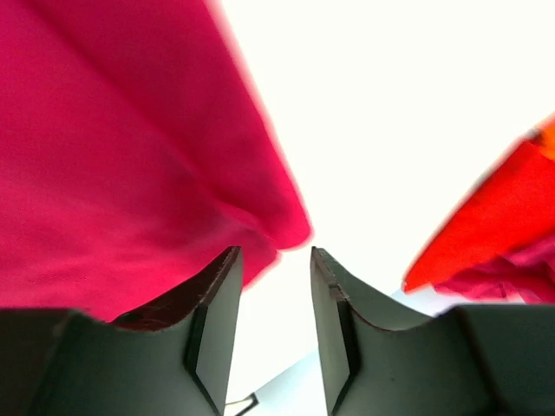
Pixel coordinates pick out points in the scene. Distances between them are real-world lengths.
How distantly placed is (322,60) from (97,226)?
0.117 meters

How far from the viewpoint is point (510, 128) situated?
29.4 cm

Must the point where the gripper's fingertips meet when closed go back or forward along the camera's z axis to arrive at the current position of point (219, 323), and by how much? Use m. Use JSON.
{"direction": "back", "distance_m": 0.053}

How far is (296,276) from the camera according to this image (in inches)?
11.39

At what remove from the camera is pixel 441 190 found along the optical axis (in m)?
0.316

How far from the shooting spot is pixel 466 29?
173 millimetres

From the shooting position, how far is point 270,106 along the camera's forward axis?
0.145m

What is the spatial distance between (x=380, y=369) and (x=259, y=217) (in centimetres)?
12.9

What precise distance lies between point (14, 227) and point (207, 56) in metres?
0.093

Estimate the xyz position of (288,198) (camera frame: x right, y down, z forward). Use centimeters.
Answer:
(0.7, -0.4, 17.7)

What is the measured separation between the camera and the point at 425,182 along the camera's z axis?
28.2 centimetres

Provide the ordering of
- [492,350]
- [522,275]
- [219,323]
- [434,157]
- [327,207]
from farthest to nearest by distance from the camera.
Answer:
[522,275]
[434,157]
[327,207]
[219,323]
[492,350]

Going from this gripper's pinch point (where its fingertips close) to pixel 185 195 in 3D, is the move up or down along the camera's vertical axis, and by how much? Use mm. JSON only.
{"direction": "up", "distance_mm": 26}

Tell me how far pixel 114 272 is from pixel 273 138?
0.101m

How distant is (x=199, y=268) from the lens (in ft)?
0.608

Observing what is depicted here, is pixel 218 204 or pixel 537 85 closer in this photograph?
pixel 218 204

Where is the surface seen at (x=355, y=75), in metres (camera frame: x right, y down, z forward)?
(0.037, -0.060, 0.157)

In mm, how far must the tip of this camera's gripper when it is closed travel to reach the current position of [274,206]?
34

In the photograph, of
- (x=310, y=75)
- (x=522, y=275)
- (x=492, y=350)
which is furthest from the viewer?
(x=522, y=275)

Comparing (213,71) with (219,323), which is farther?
(213,71)

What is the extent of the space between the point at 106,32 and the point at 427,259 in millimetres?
402

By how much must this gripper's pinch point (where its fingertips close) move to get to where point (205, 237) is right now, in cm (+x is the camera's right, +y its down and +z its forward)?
(-3.5, -0.5, 2.4)

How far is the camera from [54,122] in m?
0.107

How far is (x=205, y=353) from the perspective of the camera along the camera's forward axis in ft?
0.259

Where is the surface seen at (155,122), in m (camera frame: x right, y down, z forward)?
(-0.044, -0.031, 0.125)

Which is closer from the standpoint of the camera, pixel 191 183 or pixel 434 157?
pixel 191 183

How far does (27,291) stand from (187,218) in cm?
7.5
